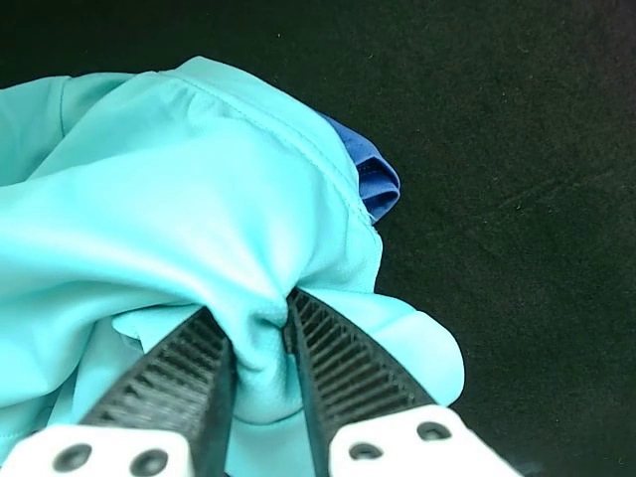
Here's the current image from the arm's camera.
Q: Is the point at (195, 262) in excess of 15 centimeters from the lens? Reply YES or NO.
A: NO
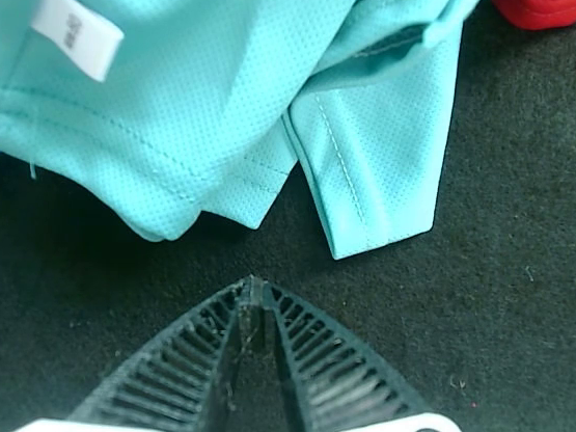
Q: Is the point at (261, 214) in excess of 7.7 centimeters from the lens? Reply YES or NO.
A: YES
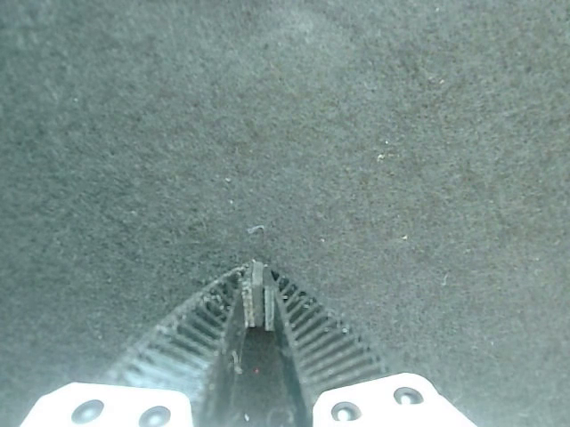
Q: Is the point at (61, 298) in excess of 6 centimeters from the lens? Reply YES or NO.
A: YES
